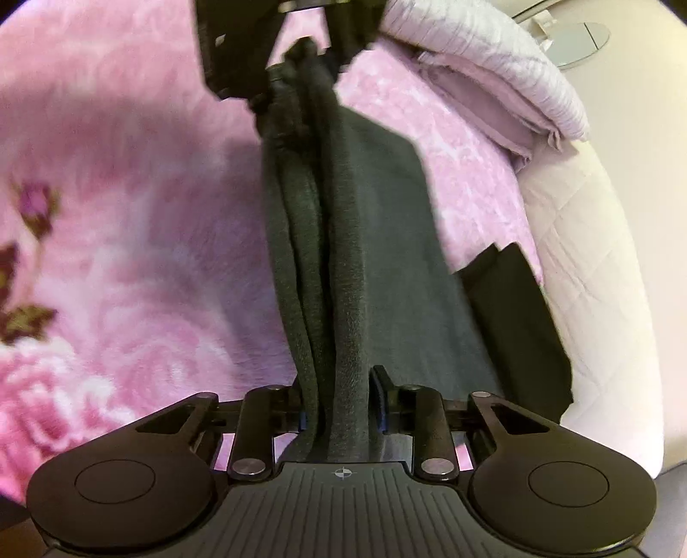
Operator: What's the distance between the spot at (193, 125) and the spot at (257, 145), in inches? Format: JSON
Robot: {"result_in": 2.4}
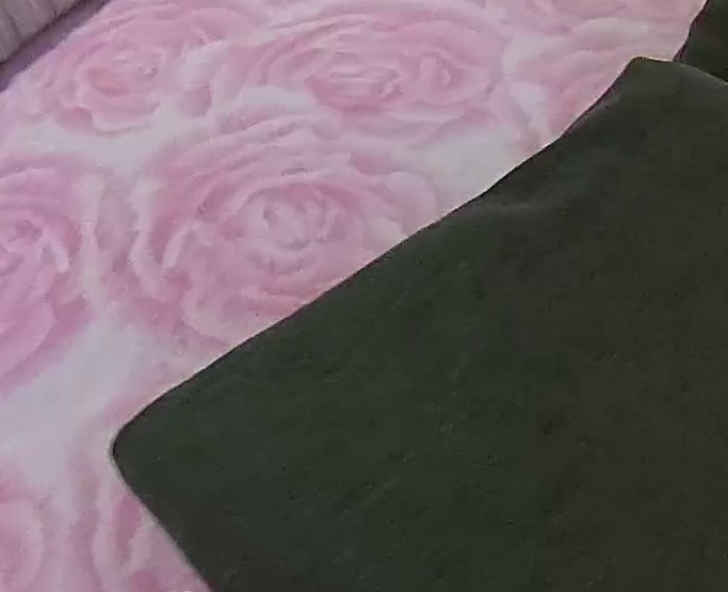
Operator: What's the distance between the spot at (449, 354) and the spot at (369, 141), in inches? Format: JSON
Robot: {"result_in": 5.2}
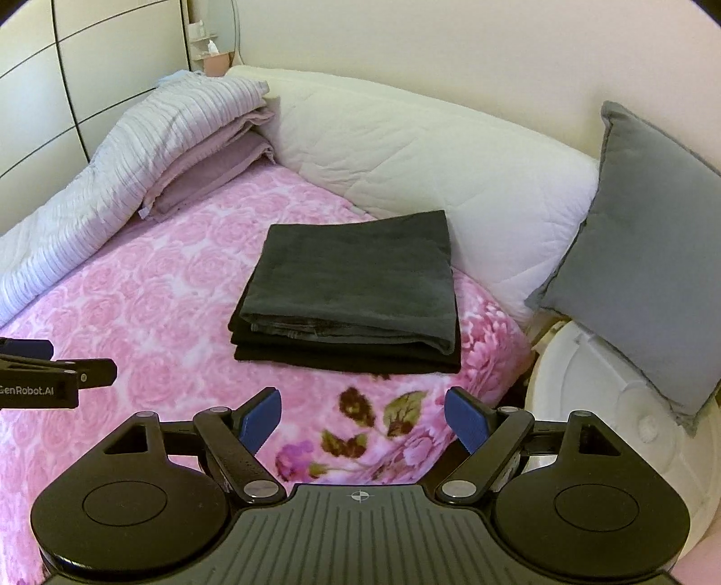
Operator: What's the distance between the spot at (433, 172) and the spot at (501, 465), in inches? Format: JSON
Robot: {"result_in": 23.8}
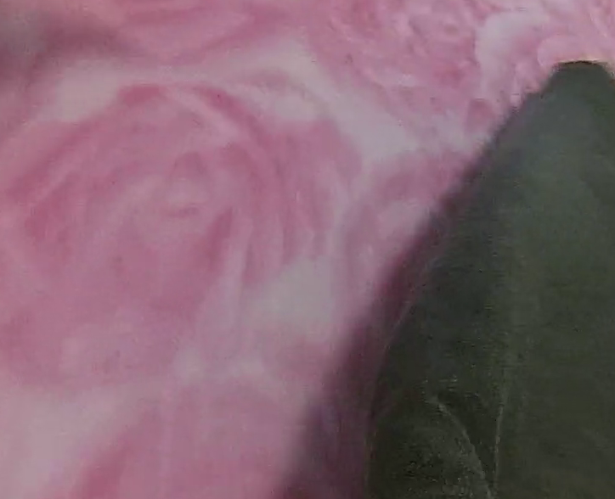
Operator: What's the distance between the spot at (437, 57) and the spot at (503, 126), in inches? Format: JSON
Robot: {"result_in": 1.7}
